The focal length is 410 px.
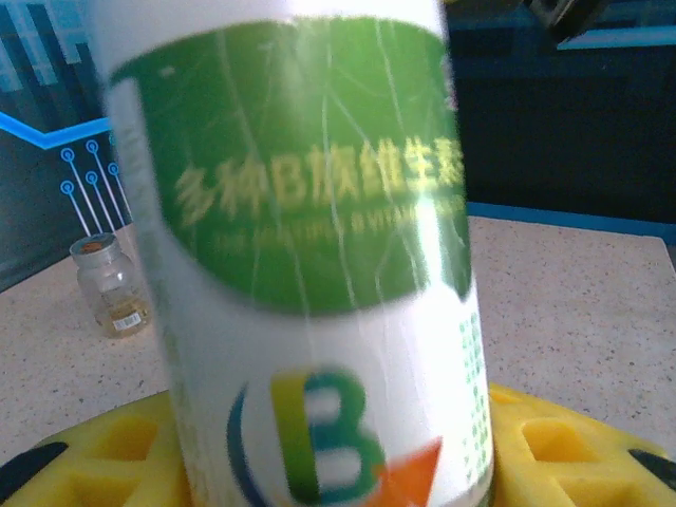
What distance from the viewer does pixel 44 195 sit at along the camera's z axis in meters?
0.52

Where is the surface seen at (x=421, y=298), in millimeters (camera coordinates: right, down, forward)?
(10, 5, 47)

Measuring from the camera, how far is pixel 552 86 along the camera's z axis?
499mm

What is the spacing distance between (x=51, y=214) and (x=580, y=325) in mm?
625

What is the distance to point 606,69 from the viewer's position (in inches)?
18.42

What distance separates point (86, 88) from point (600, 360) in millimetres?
669

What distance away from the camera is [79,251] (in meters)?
0.36

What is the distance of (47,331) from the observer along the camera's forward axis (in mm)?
420

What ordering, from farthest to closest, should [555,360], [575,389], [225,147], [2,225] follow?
[2,225]
[555,360]
[575,389]
[225,147]

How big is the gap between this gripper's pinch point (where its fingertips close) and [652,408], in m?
0.30

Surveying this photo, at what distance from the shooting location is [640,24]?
1.434ft

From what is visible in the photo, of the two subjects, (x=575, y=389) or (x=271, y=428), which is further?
(x=575, y=389)

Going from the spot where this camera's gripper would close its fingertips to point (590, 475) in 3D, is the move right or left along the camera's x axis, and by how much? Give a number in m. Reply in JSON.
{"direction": "right", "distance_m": 0.032}

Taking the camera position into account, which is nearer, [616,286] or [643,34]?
[616,286]

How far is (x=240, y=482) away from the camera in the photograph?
0.160ft

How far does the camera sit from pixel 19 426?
1.045ft

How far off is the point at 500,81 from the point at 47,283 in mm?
622

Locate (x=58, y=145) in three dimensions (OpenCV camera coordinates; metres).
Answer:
(-0.363, -0.140, 0.529)

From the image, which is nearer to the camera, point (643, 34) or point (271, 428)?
point (271, 428)

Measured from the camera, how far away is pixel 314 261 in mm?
43

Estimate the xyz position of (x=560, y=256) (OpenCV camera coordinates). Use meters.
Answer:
(0.249, 0.004, 0.458)

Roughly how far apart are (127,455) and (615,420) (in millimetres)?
319

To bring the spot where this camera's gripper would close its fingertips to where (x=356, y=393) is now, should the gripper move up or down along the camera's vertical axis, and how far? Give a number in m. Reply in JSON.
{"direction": "up", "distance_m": 0.019}

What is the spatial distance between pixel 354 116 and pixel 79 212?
63.6 cm

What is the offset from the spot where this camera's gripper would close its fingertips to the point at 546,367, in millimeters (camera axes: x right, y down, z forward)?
(164, 56, 231)

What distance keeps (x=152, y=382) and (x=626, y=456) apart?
0.36 meters

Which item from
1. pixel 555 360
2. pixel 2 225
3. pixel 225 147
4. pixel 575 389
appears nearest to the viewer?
pixel 225 147
